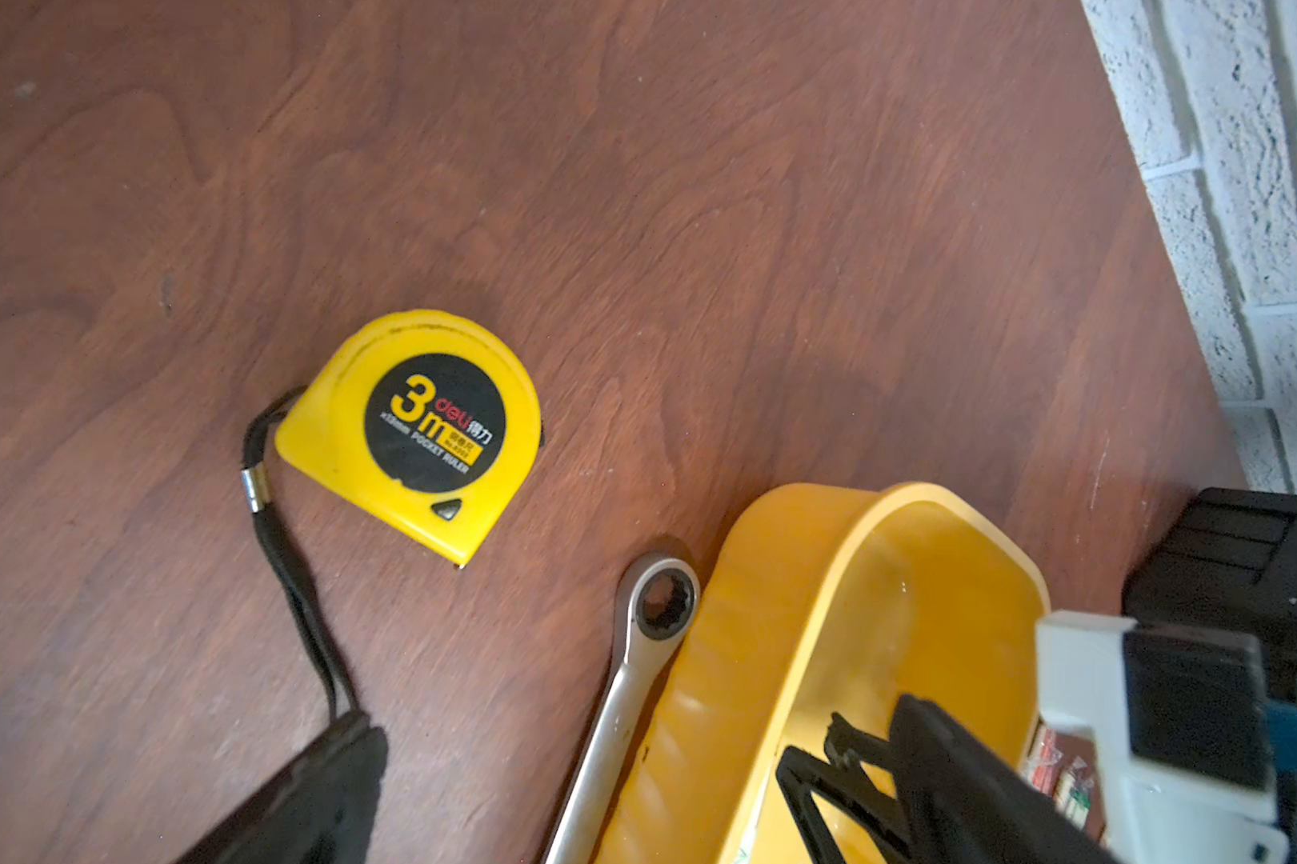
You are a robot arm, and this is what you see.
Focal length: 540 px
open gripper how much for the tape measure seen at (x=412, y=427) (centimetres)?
Looks like 5.5 cm.

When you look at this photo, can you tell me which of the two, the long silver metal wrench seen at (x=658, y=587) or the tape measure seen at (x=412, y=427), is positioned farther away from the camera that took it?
The more distant is the long silver metal wrench.

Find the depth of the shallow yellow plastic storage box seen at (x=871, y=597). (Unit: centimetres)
27.0 cm.

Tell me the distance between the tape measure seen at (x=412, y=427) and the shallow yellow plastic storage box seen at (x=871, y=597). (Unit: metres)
Close to 0.234 m.

